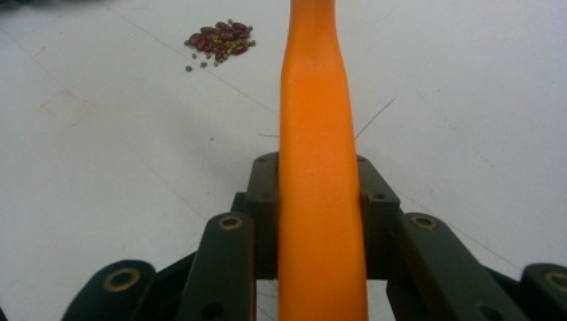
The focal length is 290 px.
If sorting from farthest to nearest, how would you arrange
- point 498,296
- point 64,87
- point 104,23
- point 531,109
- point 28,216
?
point 104,23, point 64,87, point 531,109, point 28,216, point 498,296

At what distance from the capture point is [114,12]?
0.30 meters

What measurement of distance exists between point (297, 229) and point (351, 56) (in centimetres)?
21.3

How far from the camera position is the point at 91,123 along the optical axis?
0.743 ft

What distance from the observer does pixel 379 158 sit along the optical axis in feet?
0.65

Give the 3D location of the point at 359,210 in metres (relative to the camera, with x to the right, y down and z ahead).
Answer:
(0.022, 0.014, 0.081)

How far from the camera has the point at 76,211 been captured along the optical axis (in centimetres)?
18.8

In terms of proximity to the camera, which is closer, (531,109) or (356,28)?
(531,109)

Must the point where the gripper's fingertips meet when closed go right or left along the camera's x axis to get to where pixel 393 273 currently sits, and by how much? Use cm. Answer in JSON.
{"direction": "right", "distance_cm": 2.0}

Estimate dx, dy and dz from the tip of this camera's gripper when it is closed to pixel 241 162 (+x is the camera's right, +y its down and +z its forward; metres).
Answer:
(-0.037, -0.007, 0.088)

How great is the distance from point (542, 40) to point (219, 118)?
11.20 inches

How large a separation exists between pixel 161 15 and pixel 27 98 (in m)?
0.14

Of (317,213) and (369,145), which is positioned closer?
(317,213)

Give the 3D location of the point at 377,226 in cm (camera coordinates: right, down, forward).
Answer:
(2.6, 1.8, 7.8)

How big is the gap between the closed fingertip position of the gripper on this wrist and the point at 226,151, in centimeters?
10.6

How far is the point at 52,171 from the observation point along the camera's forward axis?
0.20 meters

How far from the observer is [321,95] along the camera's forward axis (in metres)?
0.10

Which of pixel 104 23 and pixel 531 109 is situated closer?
pixel 531 109

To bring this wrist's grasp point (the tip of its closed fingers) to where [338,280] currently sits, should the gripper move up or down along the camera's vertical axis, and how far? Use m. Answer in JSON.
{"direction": "down", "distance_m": 0.022}

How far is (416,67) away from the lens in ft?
0.79

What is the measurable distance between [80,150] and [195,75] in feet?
0.35

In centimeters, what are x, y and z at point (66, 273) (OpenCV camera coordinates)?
(-12.6, 6.6, 16.8)

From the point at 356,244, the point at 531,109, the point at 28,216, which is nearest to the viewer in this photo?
the point at 356,244

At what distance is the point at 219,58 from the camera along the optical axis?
0.26 metres

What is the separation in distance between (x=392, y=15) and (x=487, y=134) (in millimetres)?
150

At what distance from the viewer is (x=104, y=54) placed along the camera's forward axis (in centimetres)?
27.0

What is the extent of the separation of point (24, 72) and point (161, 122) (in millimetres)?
154
